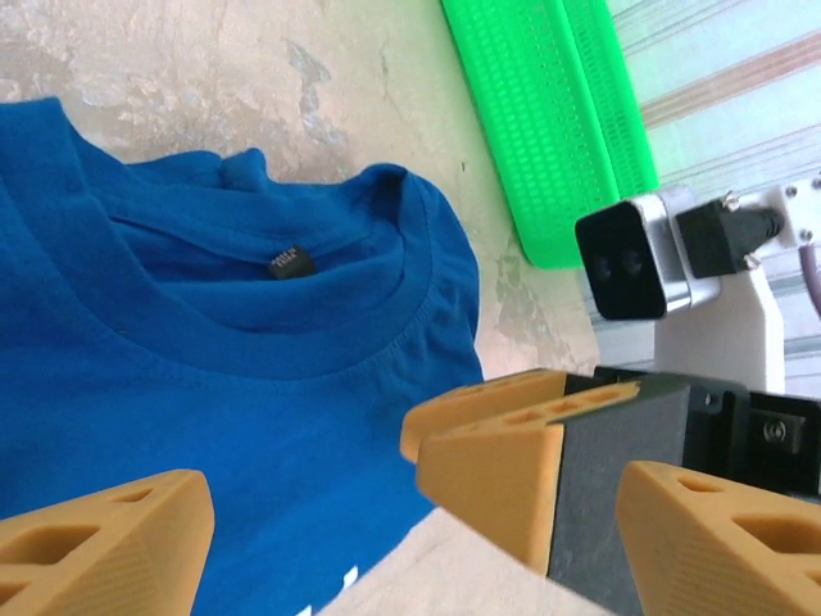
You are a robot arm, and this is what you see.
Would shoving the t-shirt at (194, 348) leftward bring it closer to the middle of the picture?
No.

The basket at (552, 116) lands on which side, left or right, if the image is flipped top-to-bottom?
Right.

